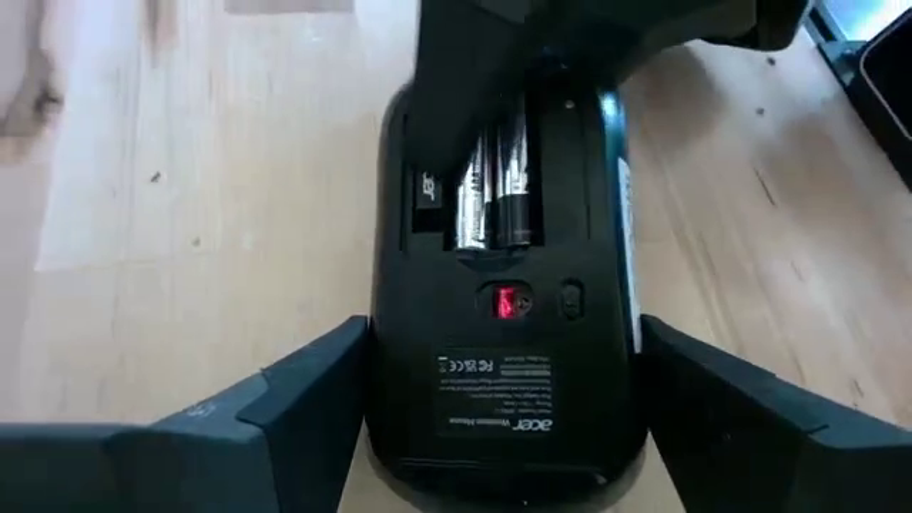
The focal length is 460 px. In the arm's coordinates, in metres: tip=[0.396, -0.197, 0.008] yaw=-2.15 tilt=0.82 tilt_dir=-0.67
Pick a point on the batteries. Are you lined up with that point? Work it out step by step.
Batteries: at (496, 193)
Spot straight below the gripper: (502, 341)
Error right in the image ≈ -0.003 m
Error up in the image ≈ 0.028 m
Image right, in the arm's axes = (cos(yaw), sin(yaw)) = (cos(-2.15), sin(-2.15)) = (-0.547, -0.837)
Image up, in the arm's axes = (-sin(yaw), cos(yaw)) = (0.837, -0.547)
Move = error right × image right + error up × image up = -0.003 × (-0.547, -0.837) + 0.028 × (0.837, -0.547) = (0.025, -0.013) m
Goal = tip + move = (0.396, -0.197) + (0.025, -0.013) = (0.421, -0.210) m
Distance to move = √(0.025² + (-0.013)²) = 0.028 m
Lined up (within 0.02 m)? 0.028 ≥ 0.02, so no
